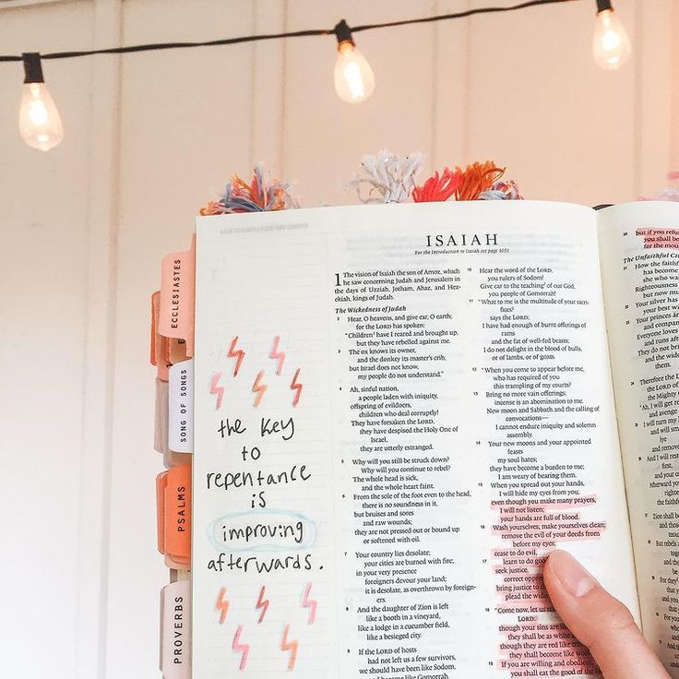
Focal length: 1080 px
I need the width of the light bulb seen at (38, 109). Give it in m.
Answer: The light bulb seen at (38, 109) has a width of 0.035 meters.
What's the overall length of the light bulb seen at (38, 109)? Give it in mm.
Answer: The estimated length of the light bulb seen at (38, 109) is 95 millimeters.
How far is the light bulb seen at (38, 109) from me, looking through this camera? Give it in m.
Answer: Looking through the camera, the light bulb seen at (38, 109) is about 1.045 meters away.
